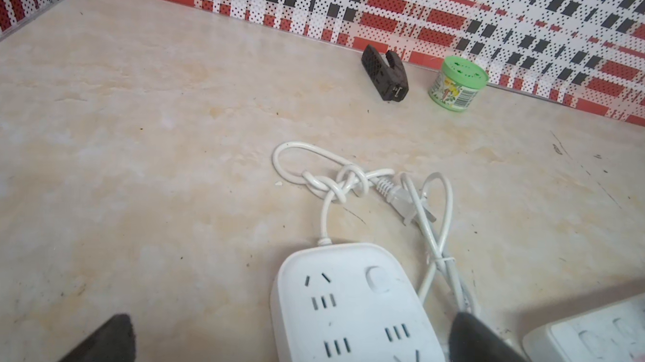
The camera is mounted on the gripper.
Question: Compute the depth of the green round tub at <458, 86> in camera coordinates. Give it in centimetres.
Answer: 45.9 centimetres

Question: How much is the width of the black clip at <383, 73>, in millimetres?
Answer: 55 millimetres

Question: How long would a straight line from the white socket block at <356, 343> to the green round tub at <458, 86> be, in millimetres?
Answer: 386 millimetres

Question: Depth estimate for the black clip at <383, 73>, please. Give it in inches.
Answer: 18.3 inches

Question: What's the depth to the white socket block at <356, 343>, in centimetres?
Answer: 19.2 centimetres

